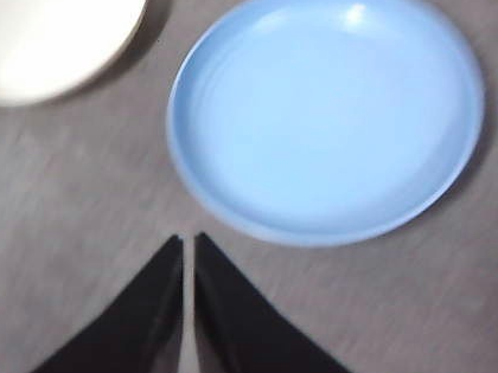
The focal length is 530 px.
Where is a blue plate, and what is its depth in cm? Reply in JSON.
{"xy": [327, 102], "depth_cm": 37.3}
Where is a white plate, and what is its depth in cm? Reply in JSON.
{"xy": [51, 10], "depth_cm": 50.0}
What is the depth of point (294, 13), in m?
0.41
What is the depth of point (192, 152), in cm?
37.5
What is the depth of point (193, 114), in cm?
39.2
